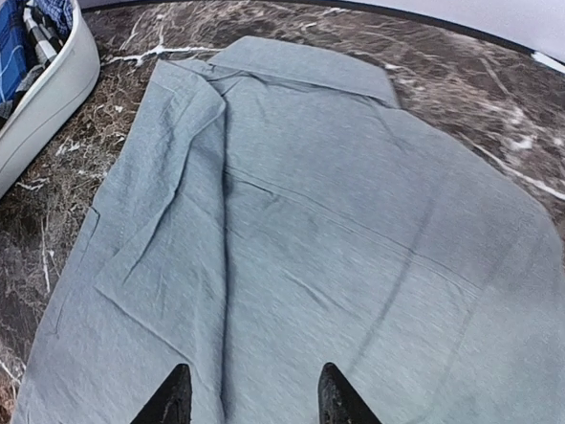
Q: What's the left/right, up/down, in/out move that gets the jaws onto the white basket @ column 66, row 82? Measure in m.
A: 0.210 meters left, 0.086 meters up, 0.273 meters forward.
Q: Does the TCP fall short of the cloth @ column 283, row 225 after 0.4 meters along its heading?
A: Nope.
Q: is the cloth @ column 283, row 225 on the gripper's right side
A: Yep.
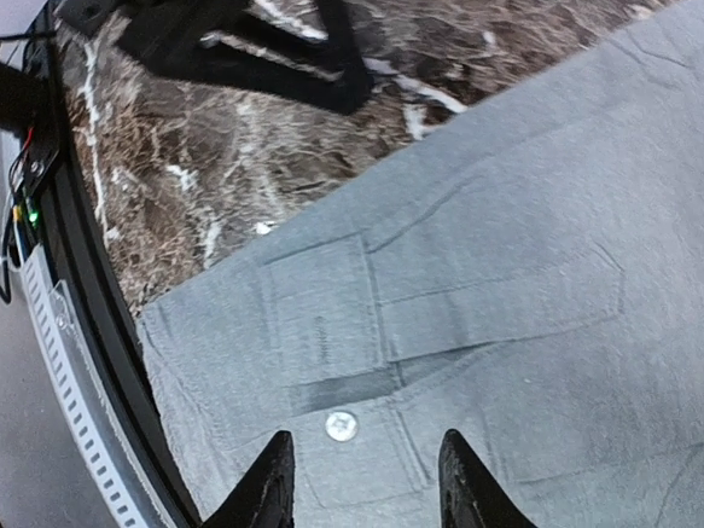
Q: What's the left/right, up/down, in/out move that gets the jaws onto the cloth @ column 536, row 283? Measure in m.
A: 0.068 meters right, 0.004 meters up, 0.071 meters forward.
